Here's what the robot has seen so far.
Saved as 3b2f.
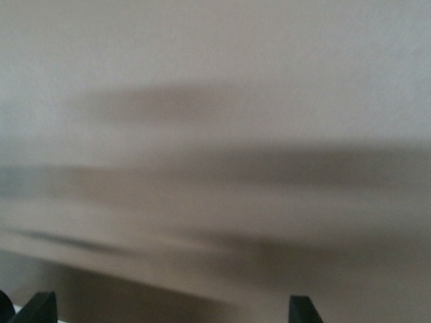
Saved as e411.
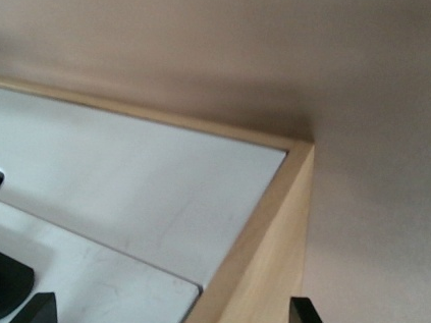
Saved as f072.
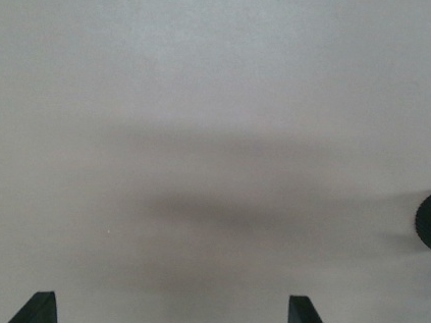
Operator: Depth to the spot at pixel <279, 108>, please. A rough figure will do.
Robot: about 52cm
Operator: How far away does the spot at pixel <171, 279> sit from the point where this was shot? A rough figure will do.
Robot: about 58cm
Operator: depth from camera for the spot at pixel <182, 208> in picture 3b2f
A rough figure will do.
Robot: about 33cm
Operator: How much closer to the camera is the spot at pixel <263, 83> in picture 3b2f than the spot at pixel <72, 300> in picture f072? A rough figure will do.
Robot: 30cm
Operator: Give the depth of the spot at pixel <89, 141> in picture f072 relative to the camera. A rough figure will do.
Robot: about 53cm
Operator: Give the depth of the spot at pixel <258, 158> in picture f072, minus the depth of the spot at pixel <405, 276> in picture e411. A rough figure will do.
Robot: 29cm
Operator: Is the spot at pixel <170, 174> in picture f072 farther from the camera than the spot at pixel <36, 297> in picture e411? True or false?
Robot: true
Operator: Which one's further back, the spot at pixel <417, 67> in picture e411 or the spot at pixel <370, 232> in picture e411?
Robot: the spot at pixel <370, 232> in picture e411
